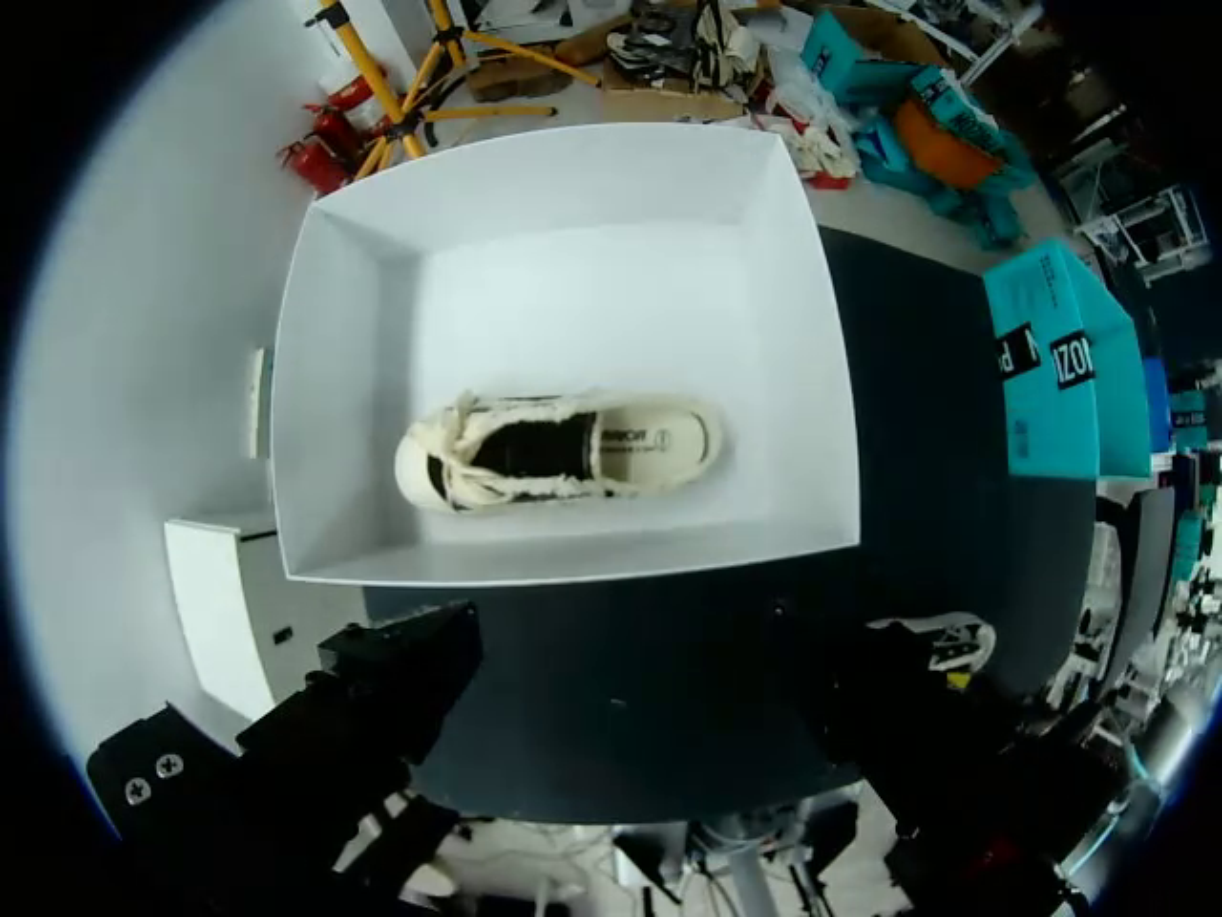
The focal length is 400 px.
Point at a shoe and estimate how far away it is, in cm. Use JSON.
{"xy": [485, 453], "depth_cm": 28.2}
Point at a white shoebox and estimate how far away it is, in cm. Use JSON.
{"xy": [604, 256], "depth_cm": 34.0}
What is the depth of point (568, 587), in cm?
34.3
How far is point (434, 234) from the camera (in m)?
0.31
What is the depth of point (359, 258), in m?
0.29
